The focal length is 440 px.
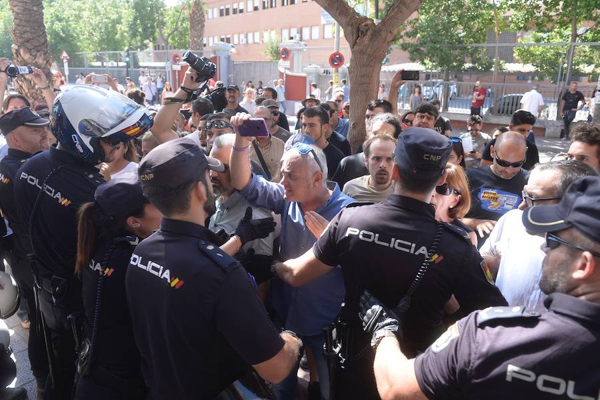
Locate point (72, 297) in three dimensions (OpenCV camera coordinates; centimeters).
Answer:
(-133, 57, 257)

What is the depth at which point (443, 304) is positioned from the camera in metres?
2.08

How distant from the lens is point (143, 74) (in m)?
29.8

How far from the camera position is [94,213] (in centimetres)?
211

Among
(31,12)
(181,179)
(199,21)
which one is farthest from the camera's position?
(199,21)

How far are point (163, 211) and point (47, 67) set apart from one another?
833cm

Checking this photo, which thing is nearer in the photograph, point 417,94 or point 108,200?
point 108,200

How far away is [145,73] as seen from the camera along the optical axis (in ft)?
103

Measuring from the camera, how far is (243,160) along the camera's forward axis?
290 cm

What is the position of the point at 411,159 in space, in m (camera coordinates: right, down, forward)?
(0.52, -0.19, 2.06)

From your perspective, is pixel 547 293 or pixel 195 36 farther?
pixel 195 36

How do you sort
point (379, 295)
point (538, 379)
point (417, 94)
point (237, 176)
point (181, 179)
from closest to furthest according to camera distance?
point (538, 379) → point (181, 179) → point (379, 295) → point (237, 176) → point (417, 94)

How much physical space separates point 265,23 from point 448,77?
36.0 metres

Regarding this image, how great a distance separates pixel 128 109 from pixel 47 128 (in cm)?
157

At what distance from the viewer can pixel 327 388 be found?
296 centimetres

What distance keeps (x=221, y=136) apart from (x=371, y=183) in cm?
135

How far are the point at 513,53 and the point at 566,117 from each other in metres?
9.63

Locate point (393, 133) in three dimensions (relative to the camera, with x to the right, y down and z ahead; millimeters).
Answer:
(1022, -731, 4785)

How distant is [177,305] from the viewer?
165cm

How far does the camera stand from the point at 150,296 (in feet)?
5.65

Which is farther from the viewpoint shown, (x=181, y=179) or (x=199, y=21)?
(x=199, y=21)

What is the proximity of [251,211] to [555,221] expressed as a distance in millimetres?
1892

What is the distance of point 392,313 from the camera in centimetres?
192
